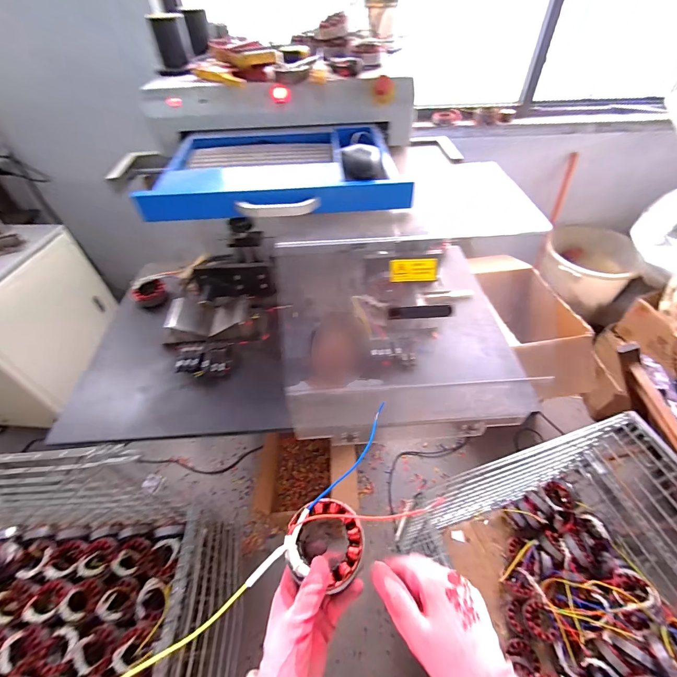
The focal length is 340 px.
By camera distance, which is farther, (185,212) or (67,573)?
(67,573)

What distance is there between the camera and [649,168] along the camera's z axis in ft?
4.47

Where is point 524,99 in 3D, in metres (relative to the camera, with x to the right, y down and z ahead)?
(0.766, -0.986, 1.408)

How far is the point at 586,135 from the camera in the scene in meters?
1.38

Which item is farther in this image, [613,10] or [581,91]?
[581,91]

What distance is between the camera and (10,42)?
52.35 inches

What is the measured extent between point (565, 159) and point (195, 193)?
1.53 meters

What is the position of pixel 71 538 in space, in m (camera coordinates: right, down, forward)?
(-0.736, 0.550, 0.940)

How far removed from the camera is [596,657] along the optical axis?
83.2cm

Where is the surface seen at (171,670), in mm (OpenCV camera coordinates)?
(-346, 686, 704)

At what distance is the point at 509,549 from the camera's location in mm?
1071

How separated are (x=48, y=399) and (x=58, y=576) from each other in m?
0.99

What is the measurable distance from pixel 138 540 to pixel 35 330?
3.150 ft

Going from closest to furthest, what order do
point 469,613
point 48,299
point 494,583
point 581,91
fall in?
point 469,613 → point 494,583 → point 48,299 → point 581,91

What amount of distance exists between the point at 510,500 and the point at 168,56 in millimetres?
1534

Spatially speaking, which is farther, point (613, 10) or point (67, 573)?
point (613, 10)

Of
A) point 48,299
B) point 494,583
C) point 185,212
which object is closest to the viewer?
point 185,212

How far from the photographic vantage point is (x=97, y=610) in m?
0.82

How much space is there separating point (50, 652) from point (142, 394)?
0.64 meters

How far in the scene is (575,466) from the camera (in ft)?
3.50

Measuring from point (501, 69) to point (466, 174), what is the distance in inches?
43.79

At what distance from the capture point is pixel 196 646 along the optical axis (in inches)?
30.43

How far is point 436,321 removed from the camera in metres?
0.83
